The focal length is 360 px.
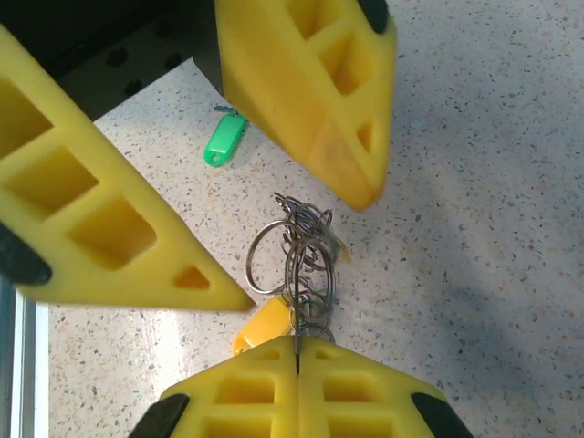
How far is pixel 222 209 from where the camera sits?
0.25m

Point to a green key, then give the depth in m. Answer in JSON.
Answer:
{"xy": [224, 138], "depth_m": 0.266}

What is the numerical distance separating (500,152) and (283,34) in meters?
0.22

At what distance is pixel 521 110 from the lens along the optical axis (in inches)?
9.68

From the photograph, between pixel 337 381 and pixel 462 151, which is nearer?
pixel 337 381

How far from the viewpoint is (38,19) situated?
0.07 m

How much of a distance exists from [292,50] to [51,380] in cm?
25.2

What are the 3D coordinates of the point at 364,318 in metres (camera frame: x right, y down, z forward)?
(0.042, 0.056, 0.210)

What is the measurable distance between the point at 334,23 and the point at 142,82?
0.213 feet

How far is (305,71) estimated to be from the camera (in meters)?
0.07

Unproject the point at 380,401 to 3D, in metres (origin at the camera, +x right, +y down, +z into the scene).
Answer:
(0.015, 0.032, 0.063)

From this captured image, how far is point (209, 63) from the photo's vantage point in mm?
107

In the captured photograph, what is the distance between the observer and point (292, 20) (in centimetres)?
7.0

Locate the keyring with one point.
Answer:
(297, 260)

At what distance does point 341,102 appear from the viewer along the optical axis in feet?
0.24

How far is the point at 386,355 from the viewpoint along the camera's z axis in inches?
7.93

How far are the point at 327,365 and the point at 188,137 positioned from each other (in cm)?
24.1

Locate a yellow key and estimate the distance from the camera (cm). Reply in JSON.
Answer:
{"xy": [265, 324], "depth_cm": 21.5}

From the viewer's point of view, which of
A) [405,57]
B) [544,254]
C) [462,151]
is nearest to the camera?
[544,254]

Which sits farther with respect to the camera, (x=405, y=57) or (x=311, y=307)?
(x=405, y=57)
